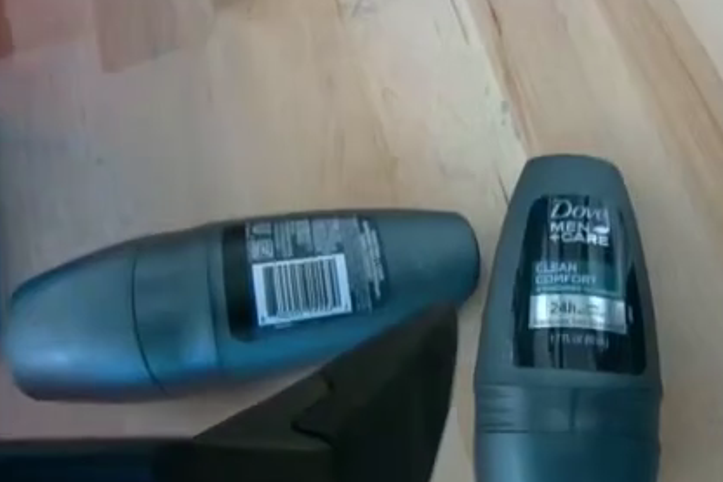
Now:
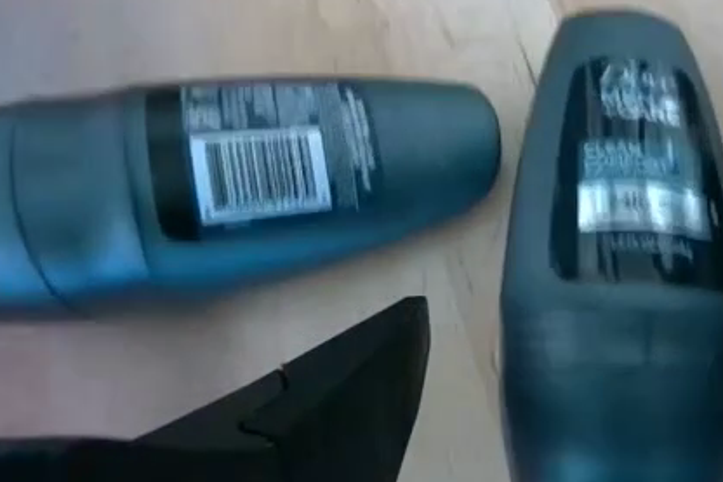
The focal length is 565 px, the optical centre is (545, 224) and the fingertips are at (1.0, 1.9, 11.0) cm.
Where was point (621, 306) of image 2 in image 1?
[565, 385]
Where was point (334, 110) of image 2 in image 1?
[354, 238]
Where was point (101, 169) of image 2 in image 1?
[192, 289]
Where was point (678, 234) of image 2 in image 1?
[604, 330]
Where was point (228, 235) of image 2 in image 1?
[276, 333]
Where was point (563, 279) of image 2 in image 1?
[522, 365]
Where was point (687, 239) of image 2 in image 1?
[610, 334]
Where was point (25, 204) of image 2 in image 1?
[140, 316]
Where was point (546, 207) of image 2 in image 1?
[509, 310]
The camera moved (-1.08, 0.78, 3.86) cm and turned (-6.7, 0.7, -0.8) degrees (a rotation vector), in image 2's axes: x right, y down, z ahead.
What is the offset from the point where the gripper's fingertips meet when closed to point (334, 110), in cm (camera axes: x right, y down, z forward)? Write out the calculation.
Match in image 1: (354, 238)
Lens distortion: small
With the camera's turn undone = (354, 238) rotated by (6.7, -0.7, 0.8) degrees = (346, 169)
Shift in y = 169 − 110 = 59 px
Pixels from centre = 169 − 224 = -55 px
Depth = (focal length × move down − pixels from centre × move ahead) ÷ shift = (565 × 0.78 − (-55) × 3.86) ÷ 59 = (440.7 − (-212.3)) ÷ 59 = 653 ÷ 59 = 11.1 cm
Right of the camera = (x − centre x) × depth ÷ focal length = (334 − 545) × 11.1 ÷ 565 = -4.1 cm
Down from the camera = (y − centre y) × depth ÷ focal length = (110 − 224) × 11.1 ÷ 565 = -2.2 cm
From the fingertips = (right, down, depth) − fingertips = (-4.1, -2.2, 11.1) − (1.0, 1.9, 11.0) = (-5.1, -4.1, 0.1) cm
If I closed now, would that point be between the fingertips? no
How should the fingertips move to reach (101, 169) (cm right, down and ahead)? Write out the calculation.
Match in image 1: (192, 289)
Lens distortion: small
With the camera's turn undone = (192, 289) rotated by (6.7, -0.7, 0.8) degrees = (184, 218)
Shift in x = 184 − 101 = 83 px
Pixels from centre = 184 − 545 = -361 px
Depth = (focal length × move right − pixels from centre × move ahead) ÷ shift = (565 × (-1.08) − (-361) × 3.86) ÷ 83 = (-610.2 − (-1393.46)) ÷ 83 = 783.26 ÷ 83 = 9.4 cm
Right of the camera = (x − centre x) × depth ÷ focal length = (101 − 545) × 9.4 ÷ 565 = -7.4 cm
Down from the camera = (y − centre y) × depth ÷ focal length = (169 − 224) × 9.4 ÷ 565 = -0.9 cm
From the fingertips = (right, down, depth) − fingertips = (-7.4, -0.9, 9.4) − (1.0, 1.9, 11.0) = (-8.4, -2.8, -1.6) cm
If I closed now, would that point be between the fingertips? no
